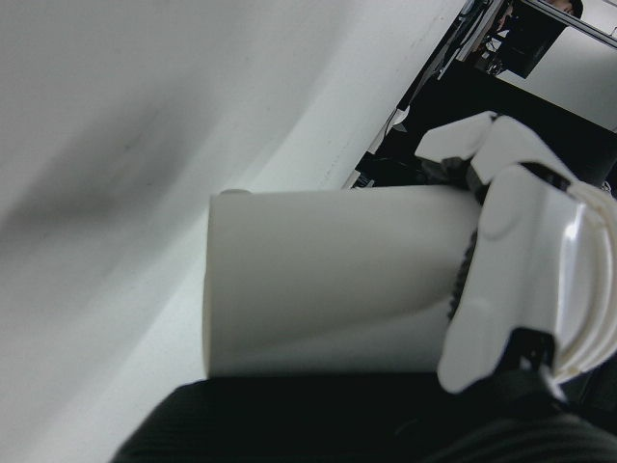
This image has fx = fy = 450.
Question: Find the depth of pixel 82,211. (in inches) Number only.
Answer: 5

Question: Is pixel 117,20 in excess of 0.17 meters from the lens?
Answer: no

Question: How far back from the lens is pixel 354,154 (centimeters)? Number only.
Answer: 51

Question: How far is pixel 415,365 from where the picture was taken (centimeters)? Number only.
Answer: 11

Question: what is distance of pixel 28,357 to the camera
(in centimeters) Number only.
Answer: 15

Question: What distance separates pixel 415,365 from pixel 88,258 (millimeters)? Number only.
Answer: 109

